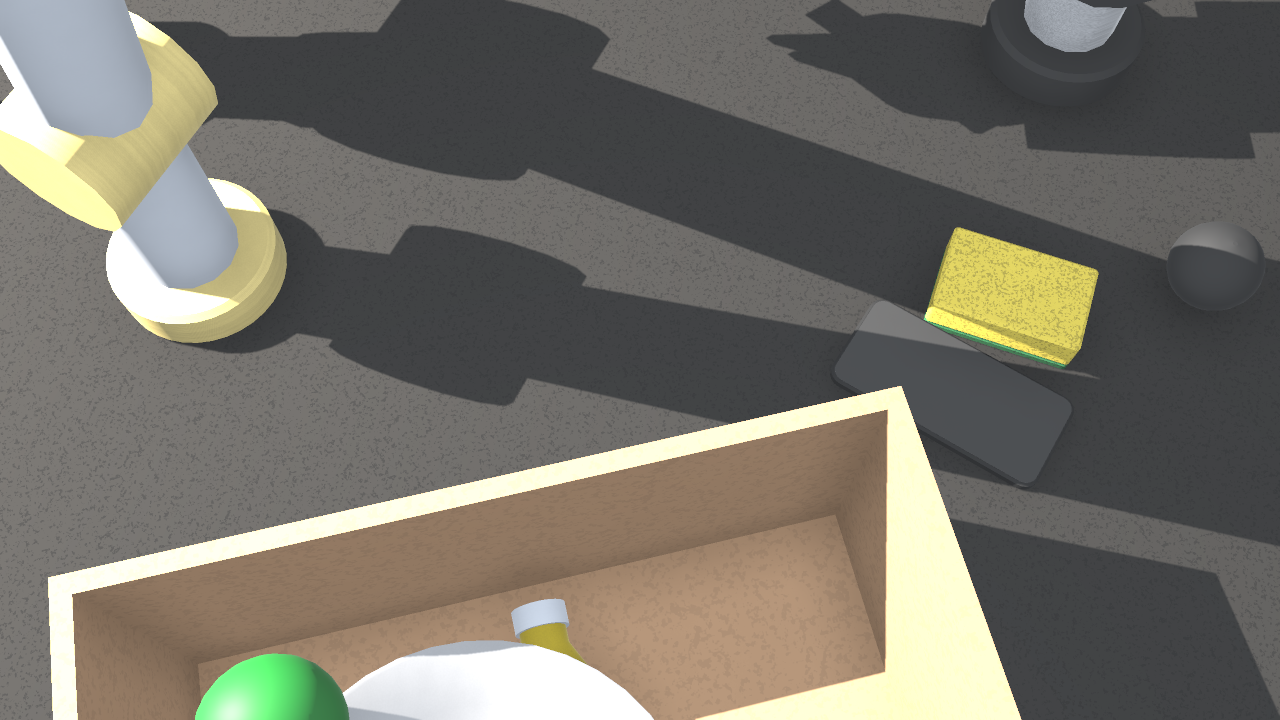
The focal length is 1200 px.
<question>Compute the depth of pixel (660, 54) in camera coordinates. Answer in a sentence.</question>
<answer>The depth is 867 mm.</answer>
<question>Of pixel (866, 567) and pixel (922, 609), which is a longer way from the camera? Answer in a sentence.</question>
<answer>I'd go with pixel (866, 567).</answer>
<question>Compute the depth of the sponge at pixel (1012, 298) in camera coordinates. Tell me briefly.</question>
<answer>Looks like 750 mm.</answer>
<question>From where this photo was taken, how far away is the phone at pixel (956, 393)? Answer in a sentence.</question>
<answer>Its depth is about 748 mm.</answer>
<question>Tell me the distance between the camera and pixel (212, 303). Answer in a sentence.</question>
<answer>It's 744 mm away.</answer>
<question>What's the distance from my viewpoint to pixel (721, 560)? Tell me briefly.</question>
<answer>Estimated at 709 mm.</answer>
<question>Which object has the greater depth, pixel (508, 612) or pixel (423, 555)? Answer in a sentence.</question>
<answer>I'd go with pixel (508, 612).</answer>
